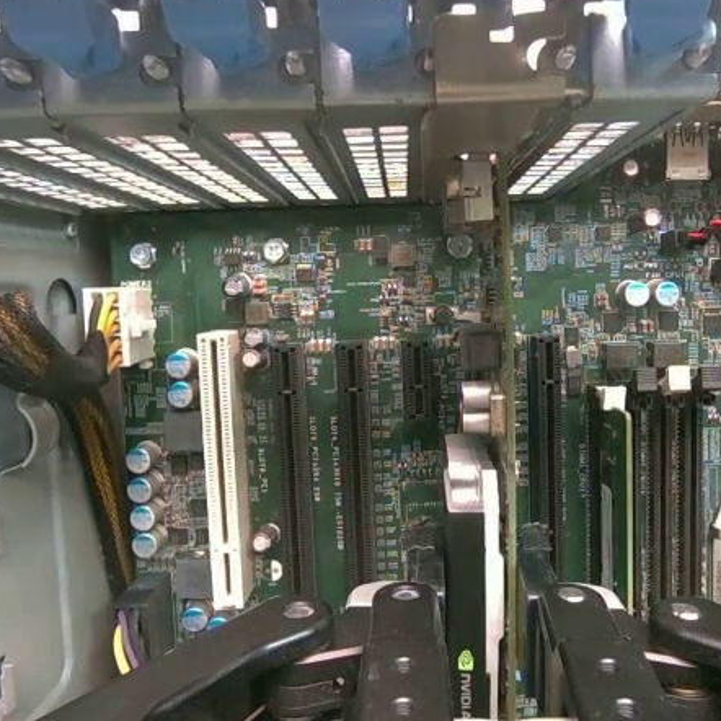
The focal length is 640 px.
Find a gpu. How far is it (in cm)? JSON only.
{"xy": [465, 592], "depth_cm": 13.6}
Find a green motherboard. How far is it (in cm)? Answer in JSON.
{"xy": [374, 266], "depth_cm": 20.6}
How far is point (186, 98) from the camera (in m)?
0.096
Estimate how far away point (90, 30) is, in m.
0.084
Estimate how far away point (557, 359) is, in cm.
20.6
